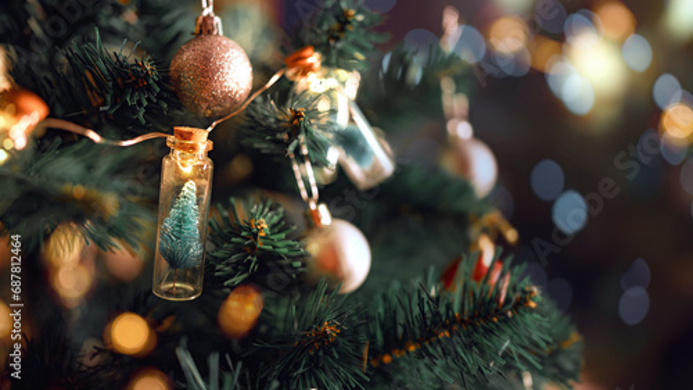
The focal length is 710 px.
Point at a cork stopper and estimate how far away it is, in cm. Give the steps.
Pixel: (190, 139)
Opposite edges: (168, 138), (212, 143)
Apparent span = sqrt((212 - 168)**2 + (143 - 138)**2) = 44 px
Physical span ~ 1.3 cm
Depth = focal length * physical span / apparent span = 710 * 1.3 / 44 = 21.0 cm
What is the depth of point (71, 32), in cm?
22.4
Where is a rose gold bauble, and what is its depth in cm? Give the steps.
Pixel: (211, 74)
Opposite edges: (198, 20), (222, 115)
Apparent span = sqrt((222 - 198)**2 + (115 - 20)**2) = 98 px
Physical span ~ 2.9 cm
Depth = focal length * physical span / apparent span = 710 * 2.9 / 98 = 21.0 cm
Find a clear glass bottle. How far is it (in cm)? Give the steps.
Pixel: (183, 215)
Opposite edges: (176, 300), (190, 128)
Apparent span = sqrt((190 - 176)**2 + (300 - 128)**2) = 173 px
Physical span ~ 5.0 cm
Depth = focal length * physical span / apparent span = 710 * 5.0 / 173 = 20.5 cm
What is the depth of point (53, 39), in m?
0.224
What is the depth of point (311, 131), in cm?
22.3
